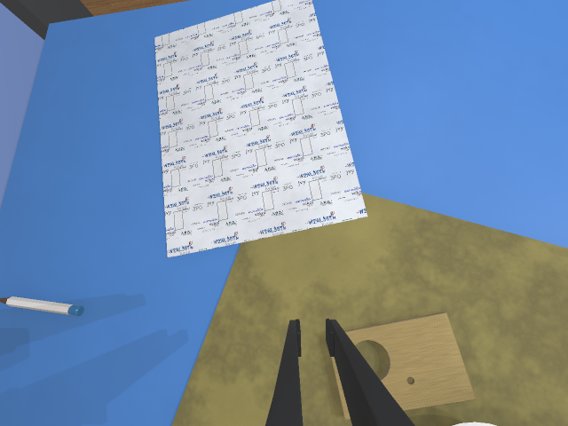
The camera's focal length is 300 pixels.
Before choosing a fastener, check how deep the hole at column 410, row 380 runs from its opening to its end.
0.006 m

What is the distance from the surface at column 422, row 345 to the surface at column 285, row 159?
0.214 m

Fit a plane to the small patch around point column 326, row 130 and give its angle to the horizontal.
0 deg

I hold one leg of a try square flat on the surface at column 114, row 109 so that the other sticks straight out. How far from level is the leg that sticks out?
90 deg

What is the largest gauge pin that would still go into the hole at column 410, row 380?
0.006 m

